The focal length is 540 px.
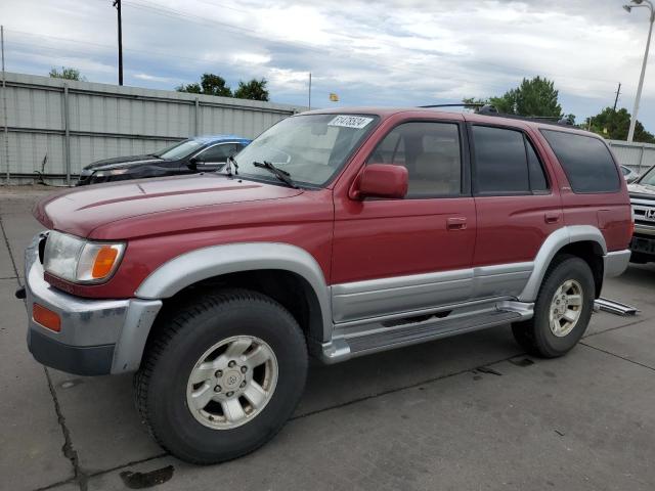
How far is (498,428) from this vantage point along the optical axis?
3.25 meters

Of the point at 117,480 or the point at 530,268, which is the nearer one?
the point at 117,480

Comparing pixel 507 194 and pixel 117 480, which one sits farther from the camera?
pixel 507 194

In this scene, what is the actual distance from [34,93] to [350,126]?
46.2 feet

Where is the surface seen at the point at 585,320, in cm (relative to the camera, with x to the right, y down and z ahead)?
(220, 64, 458)

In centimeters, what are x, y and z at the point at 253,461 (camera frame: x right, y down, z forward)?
(-38, 112, 279)

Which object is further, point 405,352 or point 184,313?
point 405,352

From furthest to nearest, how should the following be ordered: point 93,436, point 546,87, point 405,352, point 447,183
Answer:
point 546,87 → point 405,352 → point 447,183 → point 93,436

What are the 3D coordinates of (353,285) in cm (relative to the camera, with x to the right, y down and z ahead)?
(15, 23, 307)

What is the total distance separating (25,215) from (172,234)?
9.29 m

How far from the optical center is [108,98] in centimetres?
1547

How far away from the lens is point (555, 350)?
4414 millimetres

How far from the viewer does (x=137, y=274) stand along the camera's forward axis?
2.39 m

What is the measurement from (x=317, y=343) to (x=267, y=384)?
0.37 meters

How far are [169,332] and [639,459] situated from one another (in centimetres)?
264

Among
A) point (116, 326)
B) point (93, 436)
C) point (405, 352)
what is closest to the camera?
point (116, 326)

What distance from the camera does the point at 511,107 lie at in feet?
249

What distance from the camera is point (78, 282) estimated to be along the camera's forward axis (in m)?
2.39

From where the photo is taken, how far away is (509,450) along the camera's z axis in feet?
9.84

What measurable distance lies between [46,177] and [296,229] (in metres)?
14.6

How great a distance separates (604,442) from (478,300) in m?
1.15

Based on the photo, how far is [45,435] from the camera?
2.92 metres

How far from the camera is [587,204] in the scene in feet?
14.5
